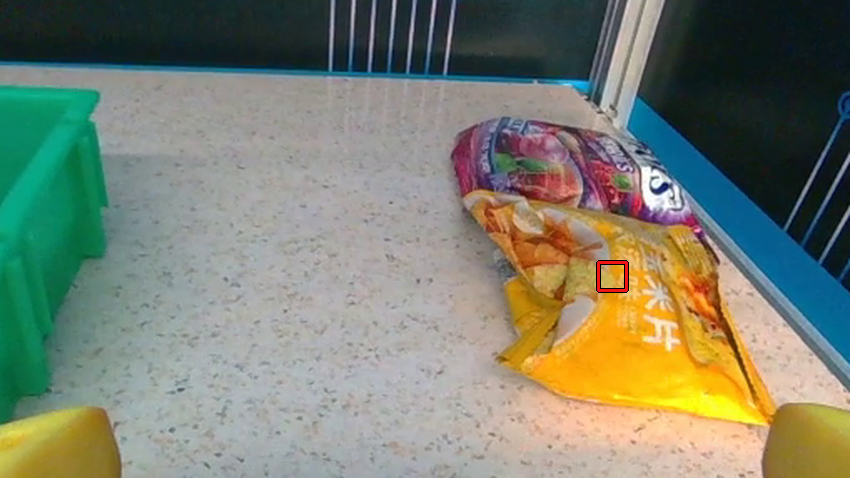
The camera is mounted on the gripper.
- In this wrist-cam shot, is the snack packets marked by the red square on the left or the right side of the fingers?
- Right.
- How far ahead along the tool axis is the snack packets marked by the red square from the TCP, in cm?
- Approx. 18.4cm.
